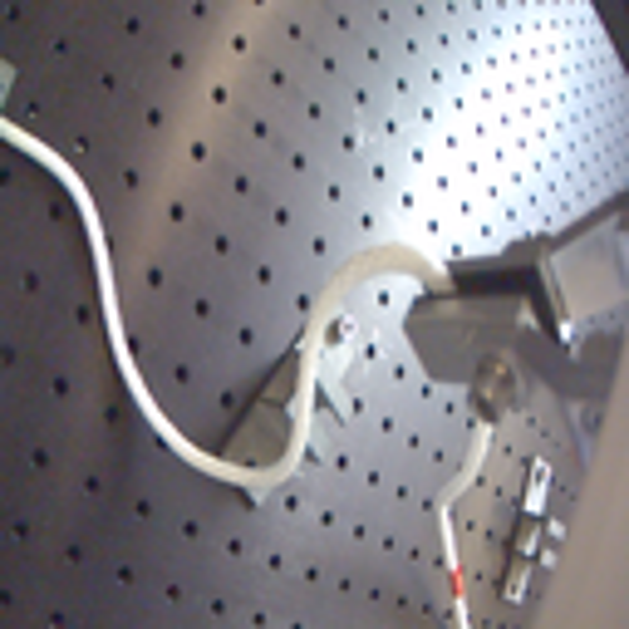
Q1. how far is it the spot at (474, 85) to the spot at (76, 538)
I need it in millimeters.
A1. My estimate is 325 millimeters.

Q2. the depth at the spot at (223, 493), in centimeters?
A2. It's about 23.6 centimeters away.

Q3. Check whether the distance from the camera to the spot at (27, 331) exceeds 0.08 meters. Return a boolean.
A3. true

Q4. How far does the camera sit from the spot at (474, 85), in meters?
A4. Somewhere near 0.344 meters.

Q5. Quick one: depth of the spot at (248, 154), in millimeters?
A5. The depth is 244 millimeters.

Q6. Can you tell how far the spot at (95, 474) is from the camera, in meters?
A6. 0.202 meters from the camera.

